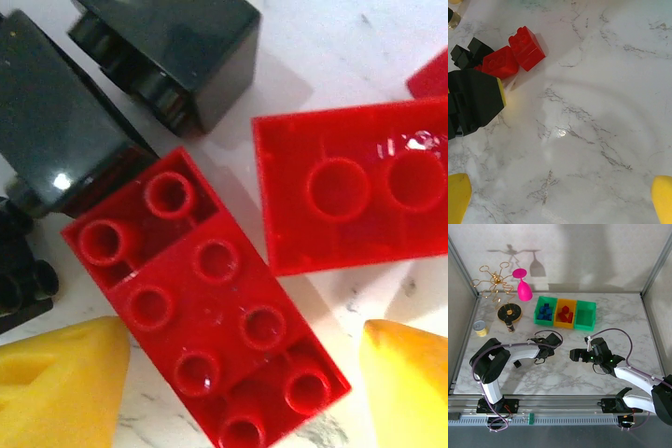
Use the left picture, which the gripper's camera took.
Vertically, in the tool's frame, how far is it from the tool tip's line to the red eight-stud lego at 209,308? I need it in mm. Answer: 23 mm up.
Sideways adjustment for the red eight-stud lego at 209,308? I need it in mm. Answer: 7 mm to the left.
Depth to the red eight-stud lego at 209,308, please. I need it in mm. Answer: 71 mm.
